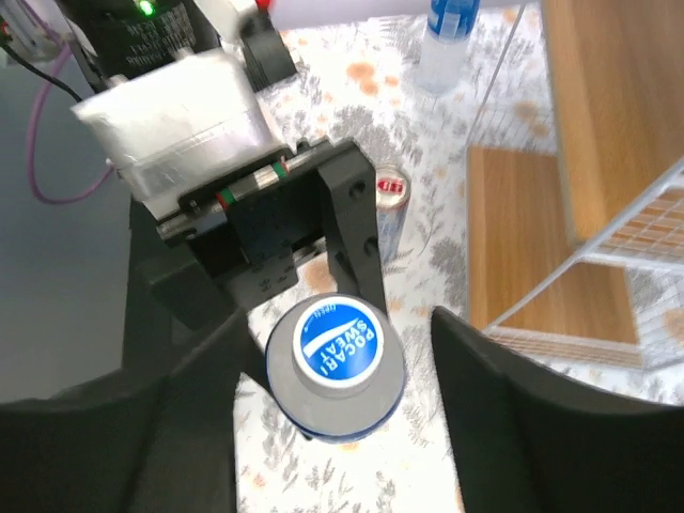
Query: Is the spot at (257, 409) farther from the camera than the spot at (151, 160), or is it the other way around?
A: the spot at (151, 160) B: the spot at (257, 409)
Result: B: the spot at (257, 409)
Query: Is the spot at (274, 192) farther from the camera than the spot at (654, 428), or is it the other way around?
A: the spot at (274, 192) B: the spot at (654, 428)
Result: A: the spot at (274, 192)
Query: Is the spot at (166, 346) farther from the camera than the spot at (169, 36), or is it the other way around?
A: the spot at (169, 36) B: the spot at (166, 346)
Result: B: the spot at (166, 346)
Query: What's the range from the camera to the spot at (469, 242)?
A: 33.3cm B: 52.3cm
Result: B: 52.3cm
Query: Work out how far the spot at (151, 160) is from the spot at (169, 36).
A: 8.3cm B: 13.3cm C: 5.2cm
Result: A: 8.3cm
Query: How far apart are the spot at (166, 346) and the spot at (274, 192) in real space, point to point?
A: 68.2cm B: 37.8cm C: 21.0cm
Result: B: 37.8cm
